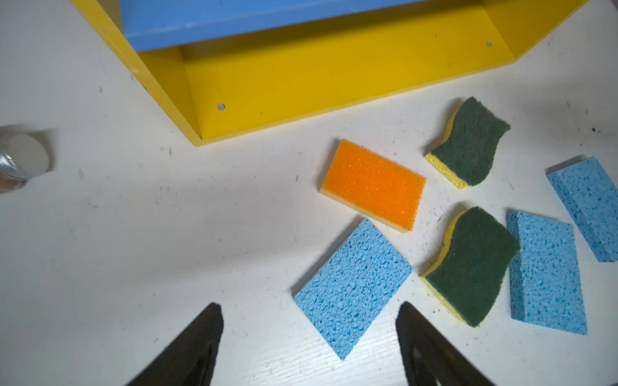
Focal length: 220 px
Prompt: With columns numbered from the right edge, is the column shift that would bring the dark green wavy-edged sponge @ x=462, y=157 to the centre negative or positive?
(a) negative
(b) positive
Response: (b) positive

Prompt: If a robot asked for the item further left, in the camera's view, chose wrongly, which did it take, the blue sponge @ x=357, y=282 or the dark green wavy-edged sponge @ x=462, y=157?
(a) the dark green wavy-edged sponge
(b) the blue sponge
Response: (a) the dark green wavy-edged sponge

